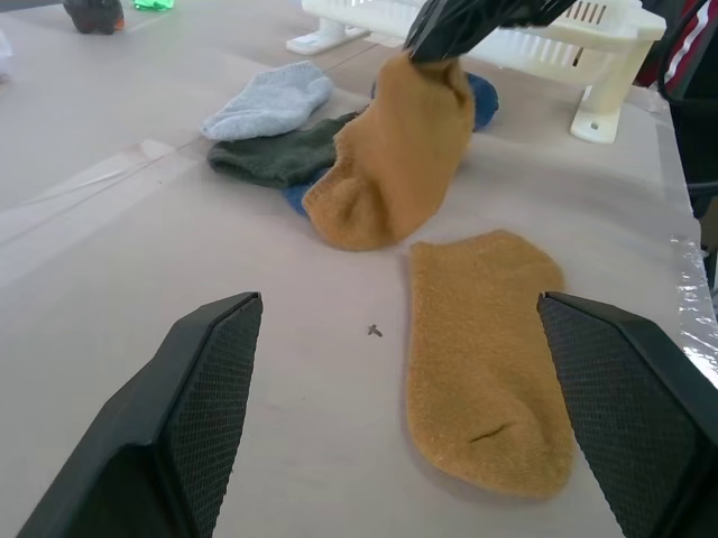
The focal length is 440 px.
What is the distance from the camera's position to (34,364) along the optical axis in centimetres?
18.9

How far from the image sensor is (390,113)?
236mm

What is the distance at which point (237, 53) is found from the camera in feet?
1.694

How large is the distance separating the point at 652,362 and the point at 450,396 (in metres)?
0.130

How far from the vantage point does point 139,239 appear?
0.846 feet

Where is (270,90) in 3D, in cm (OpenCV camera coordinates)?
(-8.2, -16.8, 41.1)

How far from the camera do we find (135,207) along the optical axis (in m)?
0.279

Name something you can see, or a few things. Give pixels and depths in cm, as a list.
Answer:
- dark green sock [279, 156]: 32.3 cm
- grey sock [268, 99]: 39.5 cm

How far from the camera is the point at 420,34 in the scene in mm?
218

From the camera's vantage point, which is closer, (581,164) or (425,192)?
(425,192)

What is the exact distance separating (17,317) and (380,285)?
17.8 centimetres

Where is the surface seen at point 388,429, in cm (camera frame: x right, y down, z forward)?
(1.2, 6.6, 18.4)

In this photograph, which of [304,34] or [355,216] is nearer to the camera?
[355,216]

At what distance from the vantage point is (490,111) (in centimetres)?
42.5

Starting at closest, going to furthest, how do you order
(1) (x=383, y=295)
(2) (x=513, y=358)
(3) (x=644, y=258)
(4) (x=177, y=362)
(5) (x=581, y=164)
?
(4) (x=177, y=362) < (2) (x=513, y=358) < (1) (x=383, y=295) < (3) (x=644, y=258) < (5) (x=581, y=164)

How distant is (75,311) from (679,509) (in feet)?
0.780

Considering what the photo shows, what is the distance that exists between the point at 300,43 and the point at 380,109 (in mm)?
375

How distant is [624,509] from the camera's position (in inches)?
2.82
